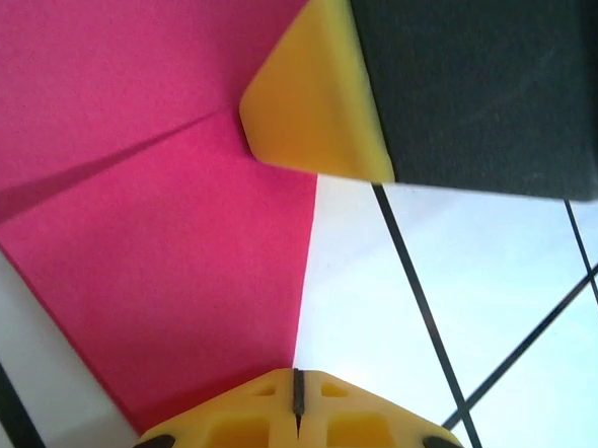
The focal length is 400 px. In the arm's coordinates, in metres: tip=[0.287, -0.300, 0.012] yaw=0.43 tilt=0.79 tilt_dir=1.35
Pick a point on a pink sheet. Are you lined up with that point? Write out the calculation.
Pink sheet: pixel (120, 190)
Going straight down, the gripper lands at: (290, 388)
Offset right in the image ~ -0.041 m
Offset up in the image ~ 0.043 m
Image right, in the arm's axes = (cos(yaw), sin(yaw)) = (cos(0.43), sin(0.43)) = (0.909, 0.417)
Image up, in the arm's axes = (-sin(yaw), cos(yaw)) = (-0.417, 0.909)
Move = offset right * image right + offset up * image up = -0.041 * (0.909, 0.417) + 0.043 * (-0.417, 0.909) = (-0.055, 0.022) m
Target = tip + move = (0.287, -0.300) + (-0.055, 0.022) = (0.232, -0.278) m
Length of the move = sqrt((-0.055)**2 + 0.022**2) = 0.059 m
Lined up (within 0.02 m)? 0.059 >= 0.02, so no
